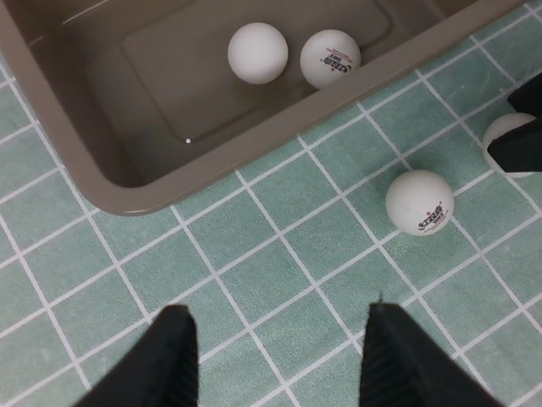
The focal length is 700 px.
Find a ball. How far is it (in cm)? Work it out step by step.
Position in the image: (420, 203)
Edge pixels: (386, 203), (454, 203)
Size in the image = 454 - 386 = 68 px
True size: about 3.9 cm
Depth = focal length * true size / size in the image = 700 * 3.9 / 68 = 40.1 cm
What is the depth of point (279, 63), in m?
0.462
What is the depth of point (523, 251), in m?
0.431
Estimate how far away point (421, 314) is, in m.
0.418
